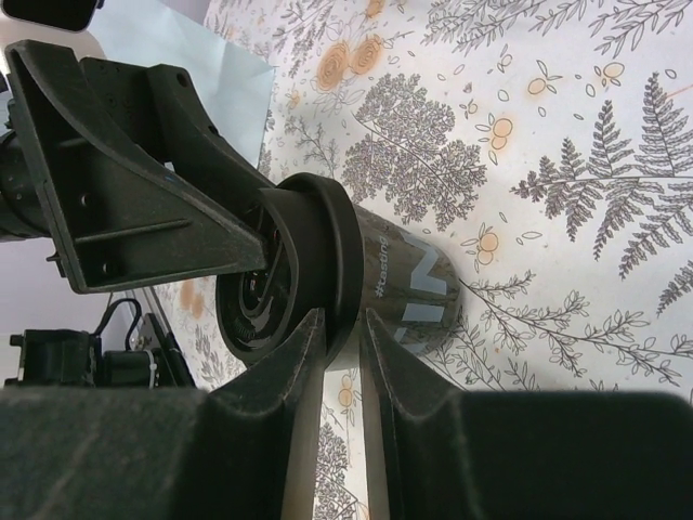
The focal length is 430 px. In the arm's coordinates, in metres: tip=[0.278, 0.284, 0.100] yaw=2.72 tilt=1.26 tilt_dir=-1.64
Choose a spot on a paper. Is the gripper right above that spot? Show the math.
Paper: pixel (143, 33)
Spot straight below the gripper: (344, 319)
Offset right in the picture: about -0.209 m
Offset up in the picture: about 0.245 m
Picture right, in the arm's axes = (cos(yaw), sin(yaw)) = (cos(2.72), sin(2.72)) = (-0.912, 0.409)
Picture up, in the arm's axes = (-sin(yaw), cos(yaw)) = (-0.409, -0.912)
Move = offset right * picture right + offset up * picture up = -0.209 * (-0.912, 0.409) + 0.245 * (-0.409, -0.912) = (0.090, -0.309) m
Goal = tip + move = (0.278, 0.284) + (0.090, -0.309) = (0.368, -0.025) m
Distance to move = sqrt(0.090^2 + (-0.309)^2) = 0.322 m
Lined up (within 0.02 m)? 0.322 >= 0.02, so no
